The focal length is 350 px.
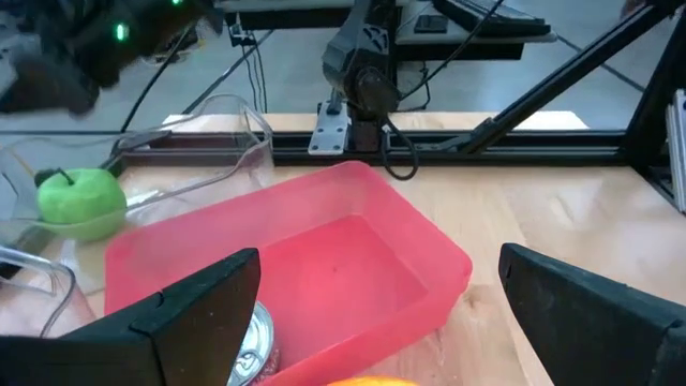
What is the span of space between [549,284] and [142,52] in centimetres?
34.7

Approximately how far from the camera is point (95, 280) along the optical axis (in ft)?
1.12

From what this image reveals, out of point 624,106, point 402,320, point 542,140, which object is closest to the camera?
point 402,320

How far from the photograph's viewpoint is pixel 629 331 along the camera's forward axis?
0.06m

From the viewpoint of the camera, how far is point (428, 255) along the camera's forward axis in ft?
1.00

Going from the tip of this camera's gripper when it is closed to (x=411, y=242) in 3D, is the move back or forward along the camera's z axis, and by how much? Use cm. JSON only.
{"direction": "forward", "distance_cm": 21.4}

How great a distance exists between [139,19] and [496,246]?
15.41 inches

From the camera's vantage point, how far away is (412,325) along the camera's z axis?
25.3 cm

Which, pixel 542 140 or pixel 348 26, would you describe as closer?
pixel 348 26

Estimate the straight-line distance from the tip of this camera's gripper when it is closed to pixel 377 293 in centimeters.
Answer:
22.1

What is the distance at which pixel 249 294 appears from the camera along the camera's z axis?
0.10 m

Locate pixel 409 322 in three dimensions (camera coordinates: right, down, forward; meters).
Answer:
(0.046, 0.089, 0.246)

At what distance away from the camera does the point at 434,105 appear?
256.1 centimetres

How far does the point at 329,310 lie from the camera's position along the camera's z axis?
30.6cm

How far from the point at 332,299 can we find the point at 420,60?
2.200 feet

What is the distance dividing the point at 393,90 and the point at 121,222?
1.146 feet

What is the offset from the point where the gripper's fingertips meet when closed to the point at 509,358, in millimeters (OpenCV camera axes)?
(117, 106, 157)

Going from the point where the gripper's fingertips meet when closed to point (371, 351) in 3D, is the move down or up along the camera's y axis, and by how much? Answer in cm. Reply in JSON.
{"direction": "down", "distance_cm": 9.0}

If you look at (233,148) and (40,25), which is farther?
(233,148)

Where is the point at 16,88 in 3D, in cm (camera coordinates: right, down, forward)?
(-23.7, -7.8, 24.8)

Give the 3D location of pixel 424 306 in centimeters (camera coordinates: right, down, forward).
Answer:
(5.6, 7.7, 24.4)

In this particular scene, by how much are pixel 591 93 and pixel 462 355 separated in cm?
313.1

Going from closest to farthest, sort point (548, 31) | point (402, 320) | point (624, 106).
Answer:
1. point (402, 320)
2. point (548, 31)
3. point (624, 106)

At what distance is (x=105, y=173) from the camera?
383 mm

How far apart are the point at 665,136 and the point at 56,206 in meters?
0.69

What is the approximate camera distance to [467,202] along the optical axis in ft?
1.37

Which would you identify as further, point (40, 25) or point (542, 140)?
point (542, 140)
